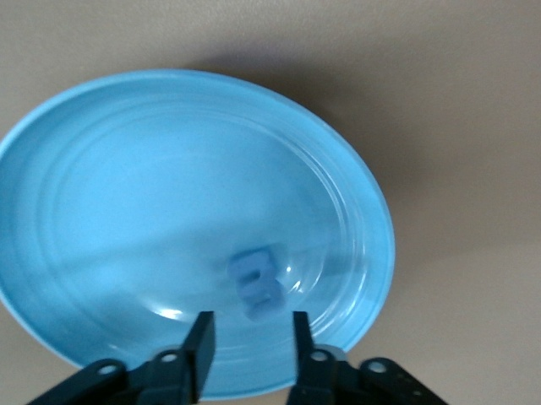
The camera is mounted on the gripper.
Measured left/right from the fingertips, the blue plate at (167, 196) sits 0.042 m left.
The distance between the lens and the blue plate at (167, 196) is 0.163 m.
